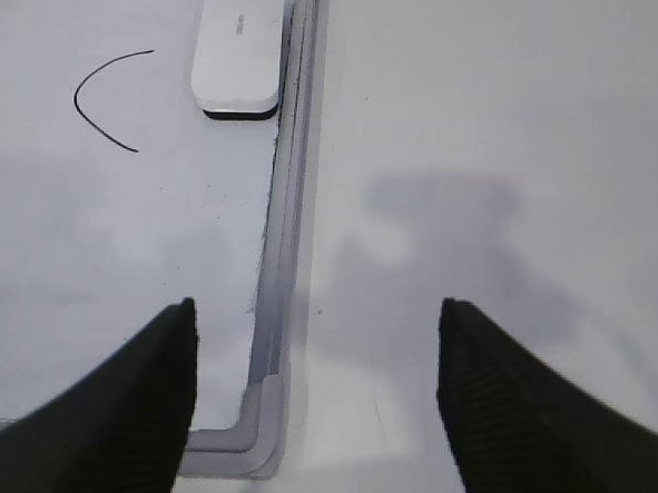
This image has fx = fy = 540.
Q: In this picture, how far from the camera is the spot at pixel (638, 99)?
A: About 422mm from the camera.
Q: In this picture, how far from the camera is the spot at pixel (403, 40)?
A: About 451mm from the camera.
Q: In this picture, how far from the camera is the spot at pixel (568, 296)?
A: About 337mm from the camera.
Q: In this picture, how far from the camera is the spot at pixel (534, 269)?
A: About 346mm from the camera.
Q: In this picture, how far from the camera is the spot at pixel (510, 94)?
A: About 423mm from the camera.
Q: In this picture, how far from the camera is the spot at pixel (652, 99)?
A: About 423mm from the camera.
